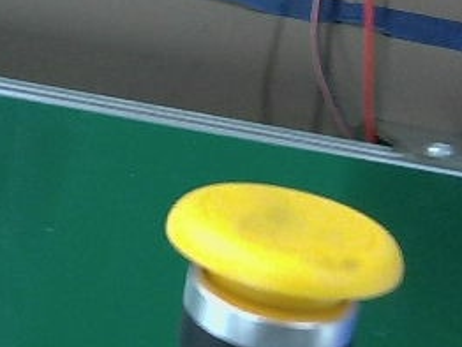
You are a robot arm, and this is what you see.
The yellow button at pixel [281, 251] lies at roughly fourteen centimetres from the camera.
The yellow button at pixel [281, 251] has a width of four centimetres.
